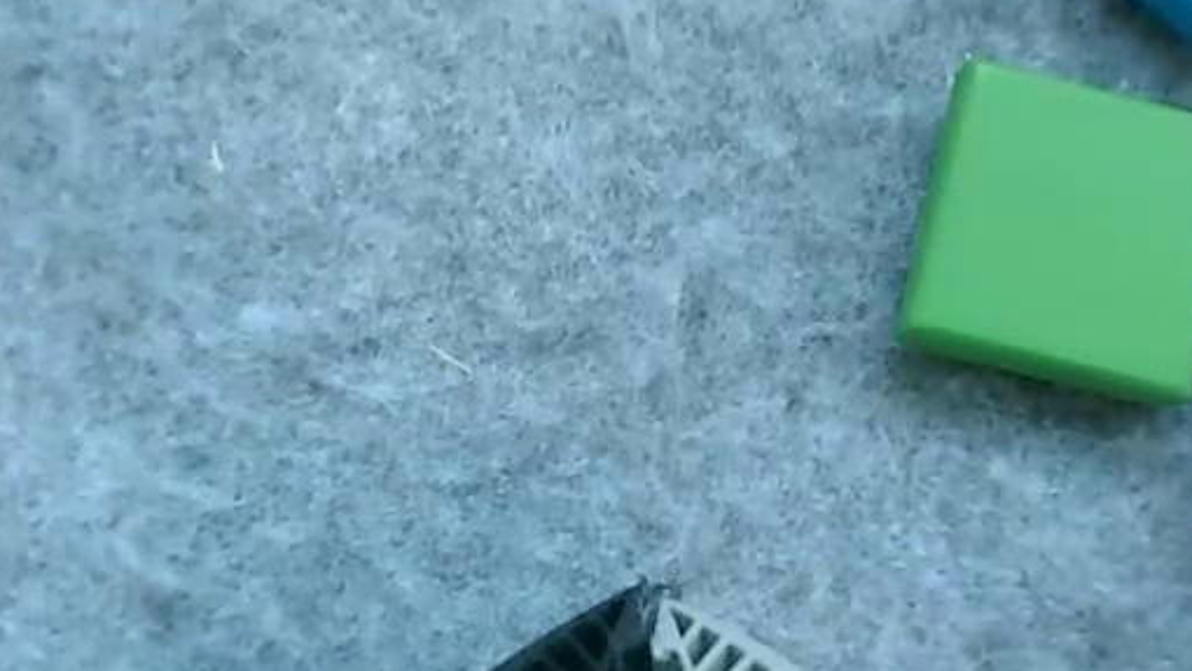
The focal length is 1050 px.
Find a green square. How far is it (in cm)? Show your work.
Pixel: (1078, 206)
Edge pixels: (1041, 377), (1107, 95)
Size in pixels = sqrt((1107 - 1041)^2 + (377 - 95)^2) = 290 px
Real size ≈ 3.5 cm
Depth = focal length * real size / size in pixels = 1050 * 3.5 / 290 = 12.7 cm
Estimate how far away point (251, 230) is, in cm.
13.6
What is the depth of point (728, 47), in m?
0.138
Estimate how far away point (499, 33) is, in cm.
13.8
